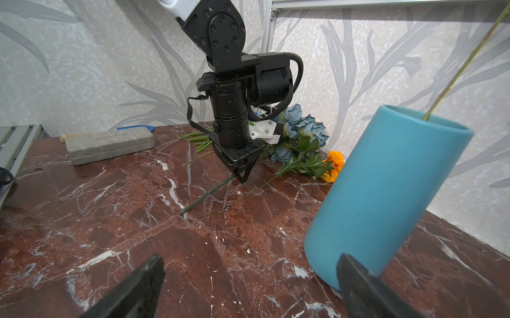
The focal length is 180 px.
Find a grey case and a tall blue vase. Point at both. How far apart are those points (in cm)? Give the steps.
Grey case: at (110, 146), depth ≈ 40.1 cm
Tall blue vase: at (386, 193), depth ≈ 17.1 cm
Difference in the image plane ≈ 44.3 cm
Depth difference = 40.1 - 17.1 = 23.0 cm
Straight-line distance = √(difference in the image plane² + depth difference²) = √(44.3² + 23.0²) = 49.9 cm
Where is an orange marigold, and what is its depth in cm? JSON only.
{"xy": [335, 165], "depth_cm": 44.6}
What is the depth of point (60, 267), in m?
0.22
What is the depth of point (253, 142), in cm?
32.7
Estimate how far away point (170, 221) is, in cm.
29.6
